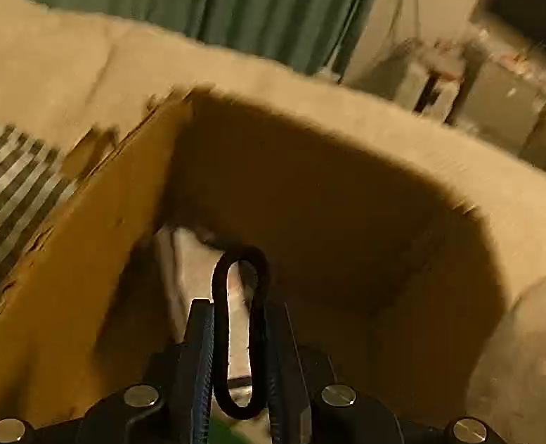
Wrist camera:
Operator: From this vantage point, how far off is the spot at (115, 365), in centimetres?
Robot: 25.0 centimetres.
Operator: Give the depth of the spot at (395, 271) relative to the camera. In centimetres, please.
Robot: 31.7 centimetres.
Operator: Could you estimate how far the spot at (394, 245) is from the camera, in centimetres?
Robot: 30.2 centimetres.
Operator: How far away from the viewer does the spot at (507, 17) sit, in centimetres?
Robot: 176.3 centimetres.
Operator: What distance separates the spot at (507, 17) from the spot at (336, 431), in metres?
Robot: 2.311 metres.
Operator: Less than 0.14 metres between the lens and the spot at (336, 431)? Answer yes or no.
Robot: Yes.
